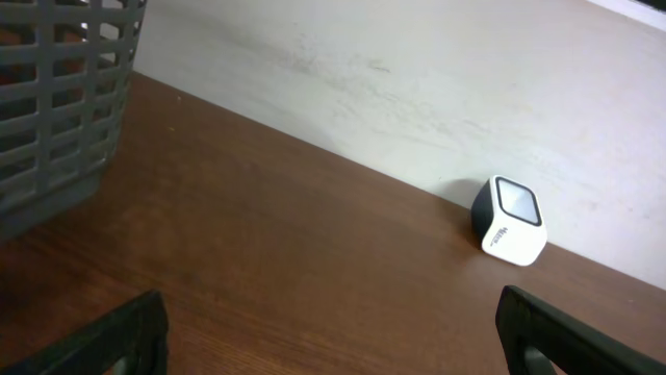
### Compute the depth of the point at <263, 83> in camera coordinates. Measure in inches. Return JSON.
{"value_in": 23.9}

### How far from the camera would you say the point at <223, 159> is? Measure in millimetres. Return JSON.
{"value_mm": 469}

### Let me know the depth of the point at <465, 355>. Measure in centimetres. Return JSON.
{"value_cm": 32.2}

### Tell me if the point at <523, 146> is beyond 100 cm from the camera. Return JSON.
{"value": false}

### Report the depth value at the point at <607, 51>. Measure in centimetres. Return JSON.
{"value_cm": 49.0}

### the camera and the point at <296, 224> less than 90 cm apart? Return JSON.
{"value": true}

